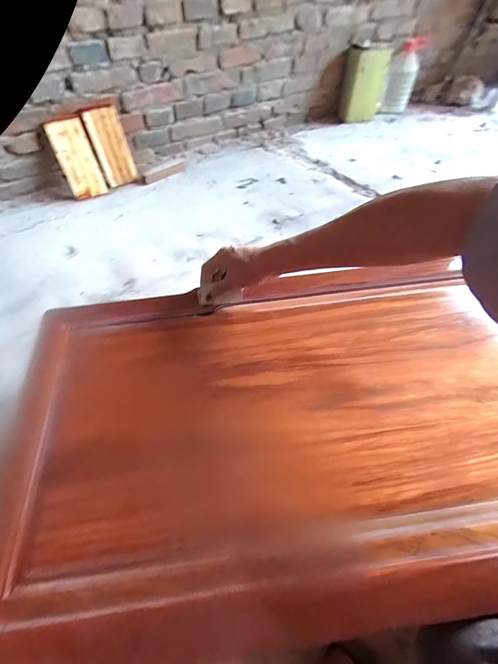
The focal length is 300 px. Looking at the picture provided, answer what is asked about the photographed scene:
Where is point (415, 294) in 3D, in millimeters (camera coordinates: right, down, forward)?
(288, -63, 532)

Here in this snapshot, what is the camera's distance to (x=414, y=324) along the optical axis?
0.49m

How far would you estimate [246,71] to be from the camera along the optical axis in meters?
1.49

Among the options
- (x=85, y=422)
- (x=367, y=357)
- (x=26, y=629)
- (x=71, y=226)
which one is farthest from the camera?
(x=71, y=226)

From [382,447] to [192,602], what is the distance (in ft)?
0.90

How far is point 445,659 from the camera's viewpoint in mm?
268

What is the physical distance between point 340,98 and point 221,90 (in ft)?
2.46

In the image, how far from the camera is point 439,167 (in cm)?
130.3

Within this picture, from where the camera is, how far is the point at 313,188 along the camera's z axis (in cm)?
123.3

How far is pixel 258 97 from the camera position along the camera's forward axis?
1598mm

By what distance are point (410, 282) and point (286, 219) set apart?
0.67 metres

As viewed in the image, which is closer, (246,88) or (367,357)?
(367,357)

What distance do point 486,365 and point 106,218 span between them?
1.21 m

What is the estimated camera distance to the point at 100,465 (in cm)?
36.7

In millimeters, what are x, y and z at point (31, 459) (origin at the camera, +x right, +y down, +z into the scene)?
(-272, 161, 367)

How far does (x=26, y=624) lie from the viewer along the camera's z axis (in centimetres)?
27.5

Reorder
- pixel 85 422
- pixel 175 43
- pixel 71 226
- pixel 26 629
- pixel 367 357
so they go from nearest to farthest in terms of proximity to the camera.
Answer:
1. pixel 26 629
2. pixel 85 422
3. pixel 367 357
4. pixel 71 226
5. pixel 175 43

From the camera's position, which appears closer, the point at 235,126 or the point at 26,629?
the point at 26,629

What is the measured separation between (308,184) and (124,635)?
1362 millimetres

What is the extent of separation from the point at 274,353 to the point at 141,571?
31.1 centimetres

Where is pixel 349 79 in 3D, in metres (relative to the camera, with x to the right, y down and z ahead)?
(0.565, -1.419, 1.762)

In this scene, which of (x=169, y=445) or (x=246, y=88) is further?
(x=246, y=88)

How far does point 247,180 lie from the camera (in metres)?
1.26
